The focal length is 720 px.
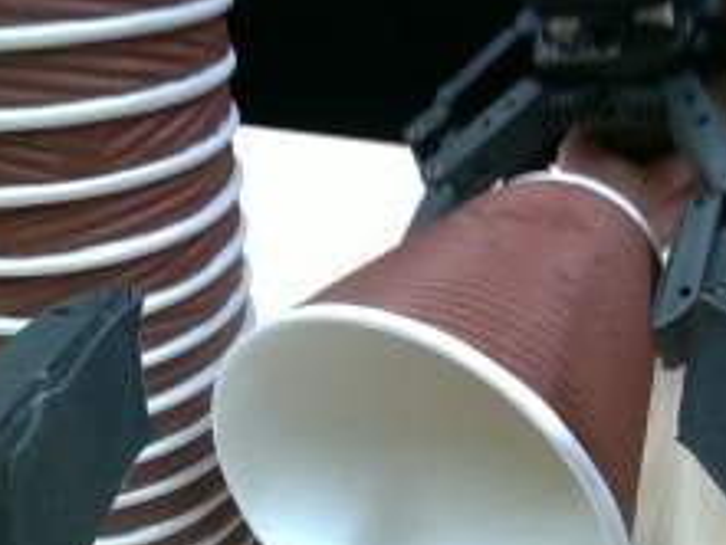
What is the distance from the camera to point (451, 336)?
115 millimetres

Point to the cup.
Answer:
(438, 441)

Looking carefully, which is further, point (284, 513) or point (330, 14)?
point (330, 14)

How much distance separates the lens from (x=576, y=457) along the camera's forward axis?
0.108 metres

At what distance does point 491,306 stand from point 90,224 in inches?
3.28

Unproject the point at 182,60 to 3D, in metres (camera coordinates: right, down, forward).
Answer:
(-0.038, -0.045, 0.149)

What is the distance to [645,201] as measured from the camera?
8.81 inches

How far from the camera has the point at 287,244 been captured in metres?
0.436

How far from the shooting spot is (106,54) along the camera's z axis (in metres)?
0.136

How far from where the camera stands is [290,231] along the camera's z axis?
1.480ft

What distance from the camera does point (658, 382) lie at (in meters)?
0.323

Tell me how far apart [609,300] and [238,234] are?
0.312 ft

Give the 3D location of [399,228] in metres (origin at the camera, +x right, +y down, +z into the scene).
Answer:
(0.023, -0.028, 0.455)

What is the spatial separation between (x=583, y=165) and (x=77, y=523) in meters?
0.198

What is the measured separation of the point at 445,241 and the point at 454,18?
0.723 meters

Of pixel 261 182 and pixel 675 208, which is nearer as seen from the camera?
pixel 675 208

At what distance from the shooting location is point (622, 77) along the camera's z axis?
0.218 meters

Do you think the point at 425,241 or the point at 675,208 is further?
the point at 675,208
